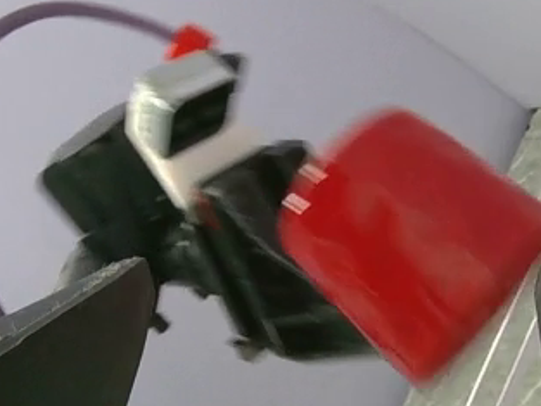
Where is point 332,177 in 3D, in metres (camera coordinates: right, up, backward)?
(0.024, 0.010, -0.258)

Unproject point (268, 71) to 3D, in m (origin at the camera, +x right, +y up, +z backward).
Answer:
(0.000, 0.179, -0.932)

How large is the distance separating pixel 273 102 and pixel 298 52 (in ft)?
0.255

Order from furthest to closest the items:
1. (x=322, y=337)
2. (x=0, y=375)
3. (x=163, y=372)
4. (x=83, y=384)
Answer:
(x=163, y=372), (x=322, y=337), (x=83, y=384), (x=0, y=375)

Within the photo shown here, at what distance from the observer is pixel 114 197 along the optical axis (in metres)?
0.399

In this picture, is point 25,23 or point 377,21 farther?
point 377,21

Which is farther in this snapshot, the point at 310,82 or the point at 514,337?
the point at 310,82

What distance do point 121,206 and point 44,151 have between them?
0.517m

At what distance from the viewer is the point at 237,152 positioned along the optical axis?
13.87 inches

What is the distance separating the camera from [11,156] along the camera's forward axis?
86.6cm

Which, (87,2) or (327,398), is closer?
(87,2)

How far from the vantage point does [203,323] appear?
0.928 metres

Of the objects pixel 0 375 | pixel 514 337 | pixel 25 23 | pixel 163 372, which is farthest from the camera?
pixel 163 372

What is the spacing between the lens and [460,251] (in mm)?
231

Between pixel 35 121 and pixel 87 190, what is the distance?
1.678 feet

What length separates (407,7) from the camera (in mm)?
921

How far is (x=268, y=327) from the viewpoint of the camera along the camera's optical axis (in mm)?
346

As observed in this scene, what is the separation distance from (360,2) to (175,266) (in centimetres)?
66.1

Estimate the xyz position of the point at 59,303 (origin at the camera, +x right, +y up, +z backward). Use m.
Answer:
(-0.035, -0.017, -0.120)

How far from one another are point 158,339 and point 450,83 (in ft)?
1.815

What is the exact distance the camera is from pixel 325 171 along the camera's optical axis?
0.260 meters

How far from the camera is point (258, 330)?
35.4 cm

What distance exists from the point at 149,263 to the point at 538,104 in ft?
2.510
